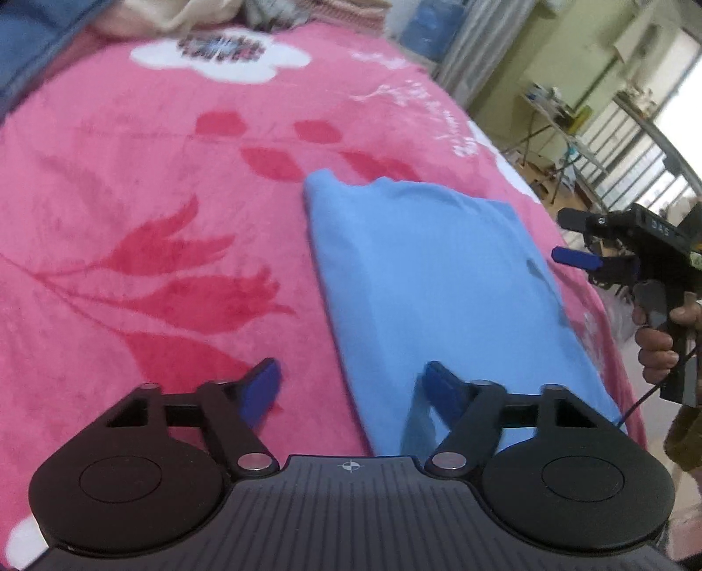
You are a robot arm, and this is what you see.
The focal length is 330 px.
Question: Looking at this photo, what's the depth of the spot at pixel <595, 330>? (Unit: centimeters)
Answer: 27.1 cm.

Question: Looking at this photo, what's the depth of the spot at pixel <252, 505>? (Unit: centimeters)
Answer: 4.8 cm.

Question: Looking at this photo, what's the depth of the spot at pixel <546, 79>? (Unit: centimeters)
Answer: 135.8 cm.

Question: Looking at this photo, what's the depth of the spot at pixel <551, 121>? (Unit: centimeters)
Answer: 129.4 cm.

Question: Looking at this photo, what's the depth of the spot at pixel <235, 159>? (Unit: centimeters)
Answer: 20.8 cm.

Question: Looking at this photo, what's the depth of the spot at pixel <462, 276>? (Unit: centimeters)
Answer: 20.8 cm.

